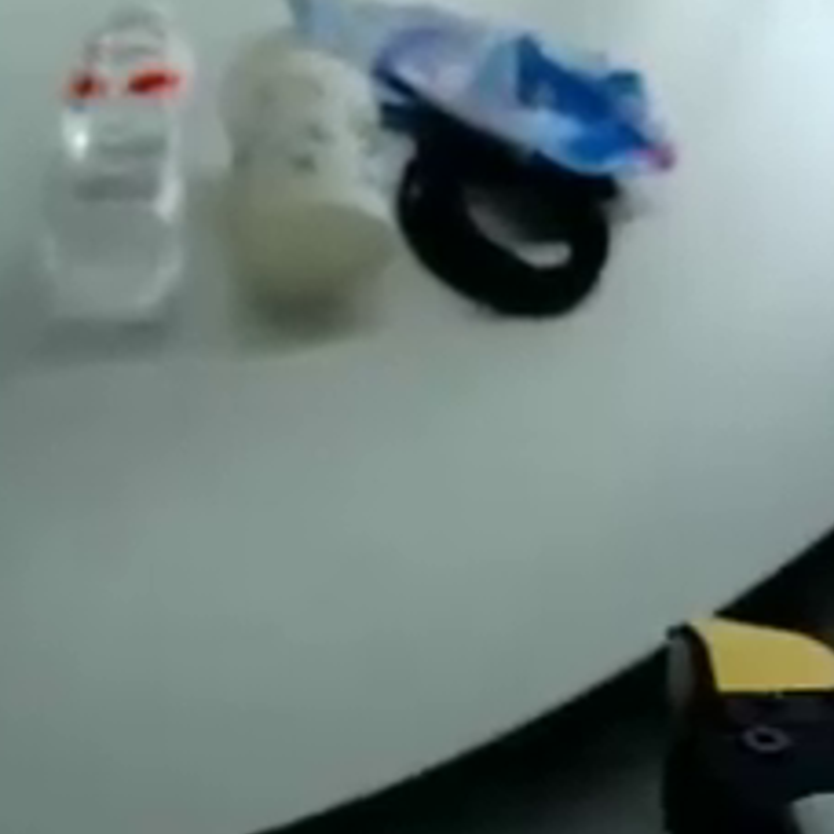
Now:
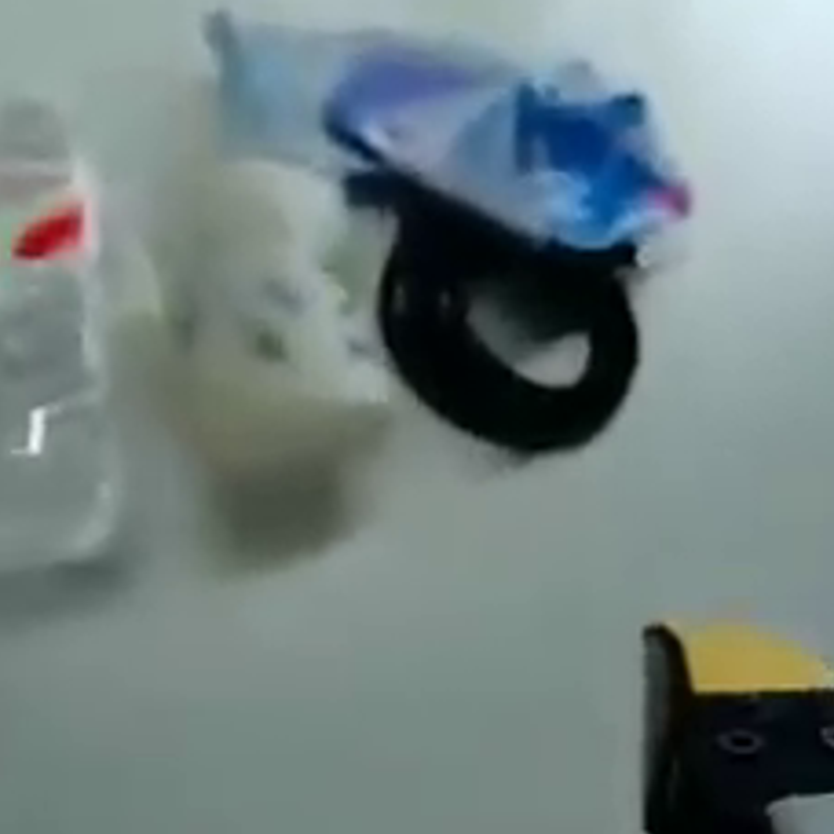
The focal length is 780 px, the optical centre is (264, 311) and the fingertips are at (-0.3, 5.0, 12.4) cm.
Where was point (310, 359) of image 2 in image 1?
[336, 178]
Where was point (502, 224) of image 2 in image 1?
[500, 139]
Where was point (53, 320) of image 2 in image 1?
[145, 141]
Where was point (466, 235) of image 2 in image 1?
[472, 150]
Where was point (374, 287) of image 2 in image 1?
[396, 183]
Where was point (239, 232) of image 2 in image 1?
[294, 91]
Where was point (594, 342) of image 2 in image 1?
[574, 248]
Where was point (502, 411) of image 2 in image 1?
[491, 280]
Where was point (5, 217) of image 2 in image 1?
[120, 66]
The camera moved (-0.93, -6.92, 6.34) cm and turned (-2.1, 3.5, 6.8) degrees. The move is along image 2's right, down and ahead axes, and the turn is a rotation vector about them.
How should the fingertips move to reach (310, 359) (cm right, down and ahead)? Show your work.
Match in image 1: (336, 178)
Lens distortion: small
With the camera's turn undone = (336, 178) rotated by (2.1, -3.5, -6.8) degrees = (271, 144)
Parallax in y = 144 - 359 = -215 px
Pixels from centre = 144 - 311 = -167 px
Depth = (focal length × move down - pixels from centre × move ahead) / parallax = (780 × (-6.92) - (-167) × 6.34) / (-215) = (-5397.6 - (-1058.78)) / (-215) = -4338.82 / (-215) = 20.2 cm
Right of the camera = (x - centre x) × depth / focal length = (310 - 264) × 20.2 / 780 = 1.2 cm
Down from the camera = (y - centre y) × depth / focal length = (359 - 311) × 20.2 / 780 = 1.2 cm
Offset = (right, down, depth) - fingertips = (1.2, 1.2, 20.2) - (-0.3, 5.0, 12.4) = (1.5, -3.8, 7.8) cm
If I closed now, would that point be between the fingertips? no
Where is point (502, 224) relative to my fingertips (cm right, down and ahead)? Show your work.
Match in image 1: (500, 139)
Lens distortion: too large to triangulate
Estimated depth ≈ 26.4 cm
Right of the camera ≈ 8.4 cm
Down from the camera ≈ -3.0 cm
Offset = (right, down, depth) - fingertips = (8.4, -3.0, 26.4) - (-0.3, 5.0, 12.4) = (8.7, -8.0, 14.0) cm
If I closed now, would that point be between the fingertips? no
